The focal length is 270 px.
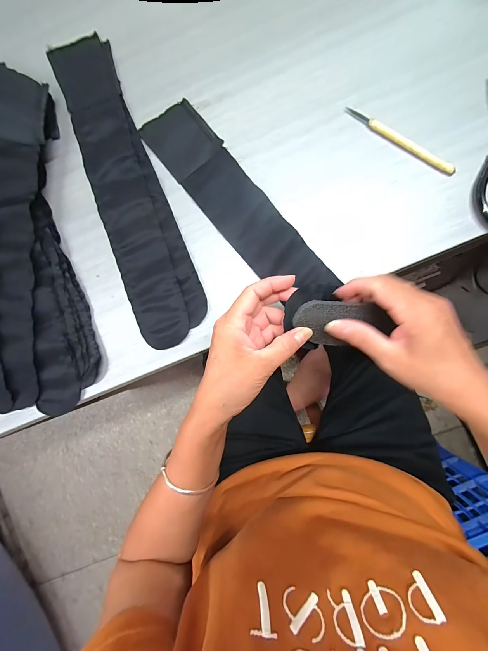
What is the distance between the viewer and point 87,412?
3.602 ft

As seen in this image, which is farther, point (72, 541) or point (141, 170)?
point (72, 541)

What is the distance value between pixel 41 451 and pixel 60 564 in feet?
1.422

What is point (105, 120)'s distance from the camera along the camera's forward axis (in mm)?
356

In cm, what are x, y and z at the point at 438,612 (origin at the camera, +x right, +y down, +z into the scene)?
(13.5, 20.0, 19.0)

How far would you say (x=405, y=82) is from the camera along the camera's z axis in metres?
0.329

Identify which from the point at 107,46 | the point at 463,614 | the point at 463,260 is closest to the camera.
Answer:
the point at 463,614

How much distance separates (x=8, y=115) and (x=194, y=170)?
0.224 meters

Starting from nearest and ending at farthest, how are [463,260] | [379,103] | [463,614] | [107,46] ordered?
[463,614] < [379,103] < [107,46] < [463,260]

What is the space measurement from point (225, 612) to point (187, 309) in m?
0.274

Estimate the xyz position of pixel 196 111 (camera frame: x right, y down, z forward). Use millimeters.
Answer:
(-61, -274, 349)

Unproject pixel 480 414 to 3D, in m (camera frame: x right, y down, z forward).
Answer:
(0.188, 0.071, 0.217)

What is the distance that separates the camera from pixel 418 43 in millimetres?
328

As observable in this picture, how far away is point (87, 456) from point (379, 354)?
122.0 centimetres

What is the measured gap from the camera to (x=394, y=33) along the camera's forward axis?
1.080 feet

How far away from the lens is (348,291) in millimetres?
263

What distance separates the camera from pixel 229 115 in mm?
350

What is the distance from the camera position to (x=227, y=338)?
245mm

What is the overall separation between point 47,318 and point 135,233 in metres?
0.152

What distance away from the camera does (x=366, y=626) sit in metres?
0.200

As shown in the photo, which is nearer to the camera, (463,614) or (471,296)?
(463,614)

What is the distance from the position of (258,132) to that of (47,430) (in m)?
1.311
